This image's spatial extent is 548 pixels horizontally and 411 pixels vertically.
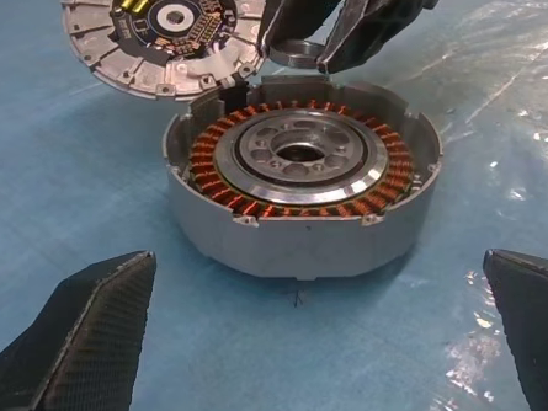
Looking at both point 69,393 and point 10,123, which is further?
point 10,123

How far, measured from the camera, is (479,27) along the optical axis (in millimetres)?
345

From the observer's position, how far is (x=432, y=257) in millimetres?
174

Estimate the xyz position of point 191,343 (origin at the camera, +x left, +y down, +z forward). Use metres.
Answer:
(0.025, 0.043, 0.147)

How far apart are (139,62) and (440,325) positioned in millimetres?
150

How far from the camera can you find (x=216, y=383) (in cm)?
13.7

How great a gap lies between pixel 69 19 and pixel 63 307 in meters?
0.166

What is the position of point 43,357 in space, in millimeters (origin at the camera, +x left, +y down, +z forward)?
(31, 20, 63)

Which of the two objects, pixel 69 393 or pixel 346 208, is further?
pixel 346 208

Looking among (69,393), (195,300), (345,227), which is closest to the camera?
(69,393)

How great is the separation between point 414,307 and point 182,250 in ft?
0.273

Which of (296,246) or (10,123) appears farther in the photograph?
(10,123)

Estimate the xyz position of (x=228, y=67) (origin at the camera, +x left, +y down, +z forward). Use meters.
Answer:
(0.018, -0.056, 0.199)

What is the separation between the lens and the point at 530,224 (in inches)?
7.43

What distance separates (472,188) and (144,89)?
141 mm

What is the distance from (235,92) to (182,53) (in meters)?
0.032

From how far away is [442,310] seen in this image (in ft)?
0.510

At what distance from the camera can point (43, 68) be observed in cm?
30.7

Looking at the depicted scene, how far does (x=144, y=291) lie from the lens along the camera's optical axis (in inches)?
3.79

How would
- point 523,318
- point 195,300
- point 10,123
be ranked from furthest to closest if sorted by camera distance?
point 10,123 → point 195,300 → point 523,318

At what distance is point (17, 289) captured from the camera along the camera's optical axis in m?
0.166

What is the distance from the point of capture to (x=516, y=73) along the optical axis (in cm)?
29.0

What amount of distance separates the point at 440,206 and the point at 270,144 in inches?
2.98
